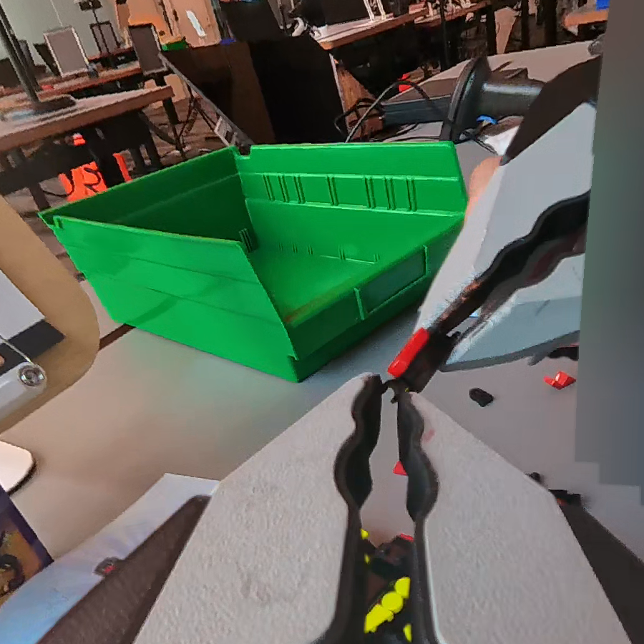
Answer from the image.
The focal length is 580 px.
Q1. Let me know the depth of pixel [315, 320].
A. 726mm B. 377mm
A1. B.

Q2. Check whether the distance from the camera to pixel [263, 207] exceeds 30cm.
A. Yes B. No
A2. A.

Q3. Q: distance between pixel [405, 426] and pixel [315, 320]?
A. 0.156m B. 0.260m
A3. B.

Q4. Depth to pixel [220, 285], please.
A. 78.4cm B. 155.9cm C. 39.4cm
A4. C.

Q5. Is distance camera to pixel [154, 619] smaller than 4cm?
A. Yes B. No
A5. B.

